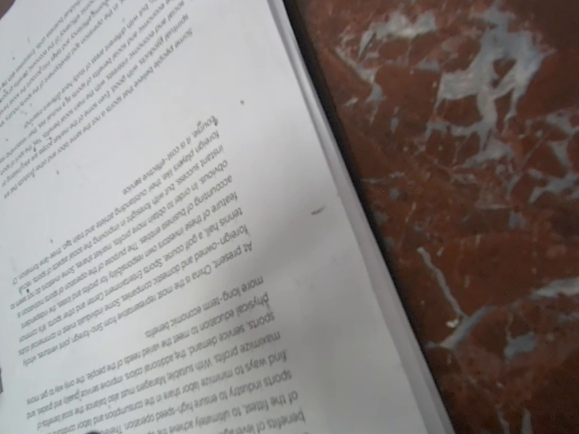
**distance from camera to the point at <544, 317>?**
9.3 centimeters.

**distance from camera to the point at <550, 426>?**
9.0 centimeters.

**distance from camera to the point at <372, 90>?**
11.8 centimeters.

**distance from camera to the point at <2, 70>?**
22.2 centimeters.

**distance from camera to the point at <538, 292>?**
9.4 centimeters.

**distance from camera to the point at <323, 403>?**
11.3 centimeters.

